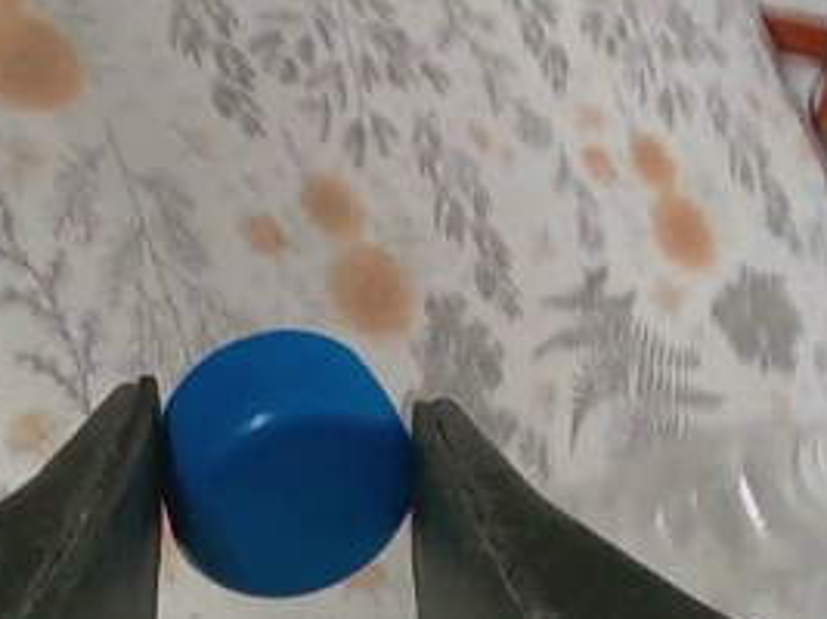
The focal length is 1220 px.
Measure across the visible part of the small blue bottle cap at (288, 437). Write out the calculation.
True size ≈ 3.3 cm
Endpoints: (288, 332), (288, 595)
Apparent size = 595 − 332 = 263 px
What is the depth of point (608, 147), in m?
0.62
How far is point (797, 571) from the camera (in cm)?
41.5
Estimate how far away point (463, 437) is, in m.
0.12
